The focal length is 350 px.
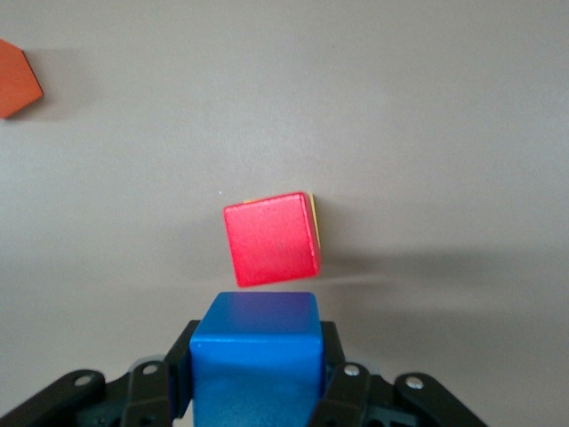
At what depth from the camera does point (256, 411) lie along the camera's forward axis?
0.446ft

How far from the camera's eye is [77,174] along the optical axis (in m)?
0.322

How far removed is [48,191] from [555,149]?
17.48 inches

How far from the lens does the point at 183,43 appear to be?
0.301 meters

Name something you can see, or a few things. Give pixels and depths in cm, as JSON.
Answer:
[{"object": "blue block", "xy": [255, 356], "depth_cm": 13.4}]

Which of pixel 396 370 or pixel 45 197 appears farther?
pixel 45 197

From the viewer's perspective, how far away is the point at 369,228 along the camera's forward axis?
28.9cm

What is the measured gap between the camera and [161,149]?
0.309 metres

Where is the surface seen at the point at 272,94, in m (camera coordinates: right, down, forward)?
(-0.012, -0.103, 0.293)

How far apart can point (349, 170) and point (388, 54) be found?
0.099 meters

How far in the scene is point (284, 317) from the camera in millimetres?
150

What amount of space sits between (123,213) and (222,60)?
165 mm

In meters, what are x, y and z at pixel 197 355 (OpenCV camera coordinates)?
(-0.034, 0.054, 0.132)

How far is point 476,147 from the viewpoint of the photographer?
0.274m

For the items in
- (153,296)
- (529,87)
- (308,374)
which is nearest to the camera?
(308,374)

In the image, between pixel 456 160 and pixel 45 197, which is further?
pixel 45 197

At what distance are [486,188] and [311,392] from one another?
225 mm

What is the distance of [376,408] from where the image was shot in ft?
0.340
